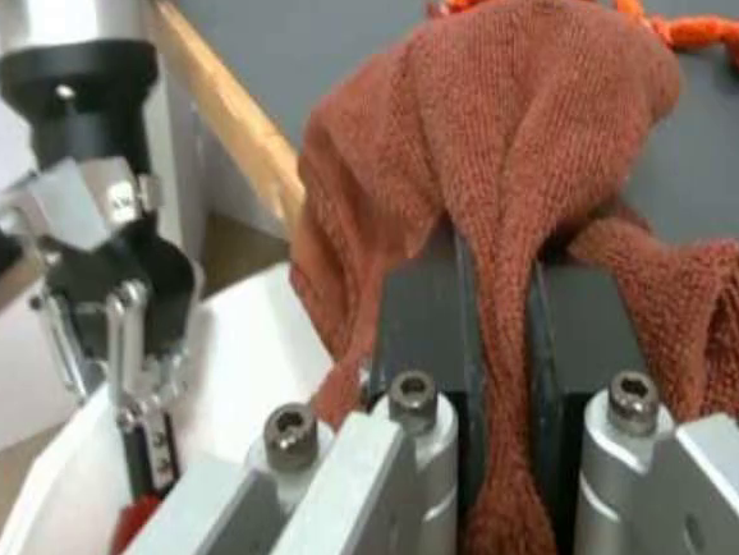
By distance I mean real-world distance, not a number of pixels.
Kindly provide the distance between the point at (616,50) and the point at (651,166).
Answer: 4.3 in.
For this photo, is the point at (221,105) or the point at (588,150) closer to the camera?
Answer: The point at (588,150).
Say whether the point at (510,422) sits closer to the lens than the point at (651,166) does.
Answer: Yep.
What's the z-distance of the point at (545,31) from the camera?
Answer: 5.8 in.
